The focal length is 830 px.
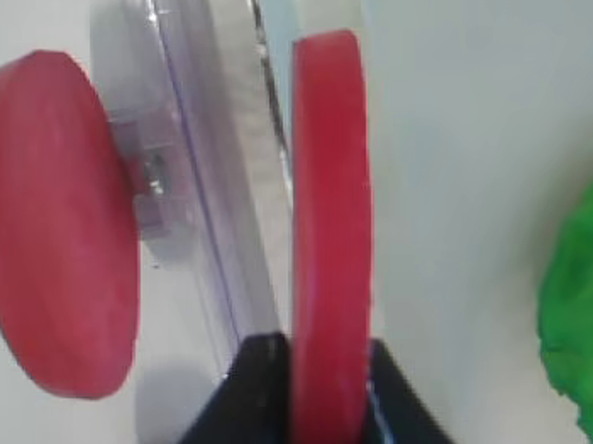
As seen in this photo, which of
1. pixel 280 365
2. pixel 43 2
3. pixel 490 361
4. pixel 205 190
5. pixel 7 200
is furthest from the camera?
pixel 490 361

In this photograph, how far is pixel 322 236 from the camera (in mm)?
83

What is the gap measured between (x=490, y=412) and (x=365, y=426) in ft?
0.625

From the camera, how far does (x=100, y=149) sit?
0.678 feet

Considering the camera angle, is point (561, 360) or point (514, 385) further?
point (514, 385)

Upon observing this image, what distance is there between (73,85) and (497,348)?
0.494ft

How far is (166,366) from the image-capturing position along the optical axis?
0.863 ft

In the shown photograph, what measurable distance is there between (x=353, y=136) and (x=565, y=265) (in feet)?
0.526

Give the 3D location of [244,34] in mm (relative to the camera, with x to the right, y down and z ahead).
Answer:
(-14, -51, 223)

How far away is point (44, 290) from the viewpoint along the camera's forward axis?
0.161 metres

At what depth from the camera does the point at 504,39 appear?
222 mm

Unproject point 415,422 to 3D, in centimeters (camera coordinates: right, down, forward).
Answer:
(1.3, 2.2, 9.2)

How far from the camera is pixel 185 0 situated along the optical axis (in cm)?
22.0

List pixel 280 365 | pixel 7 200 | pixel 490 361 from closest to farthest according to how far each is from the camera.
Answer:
pixel 280 365 → pixel 7 200 → pixel 490 361

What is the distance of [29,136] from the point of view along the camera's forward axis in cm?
16.4

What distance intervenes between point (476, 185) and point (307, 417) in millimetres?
163

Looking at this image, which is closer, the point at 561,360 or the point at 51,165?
the point at 51,165

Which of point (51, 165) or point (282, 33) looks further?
point (282, 33)

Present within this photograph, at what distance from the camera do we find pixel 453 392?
268 mm

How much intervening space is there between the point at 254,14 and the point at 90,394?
0.106m

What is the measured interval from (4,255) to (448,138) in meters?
0.128

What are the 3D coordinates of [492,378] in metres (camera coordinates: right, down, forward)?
(0.062, 0.049, 0.265)

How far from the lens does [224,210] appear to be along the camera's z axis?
0.798 ft
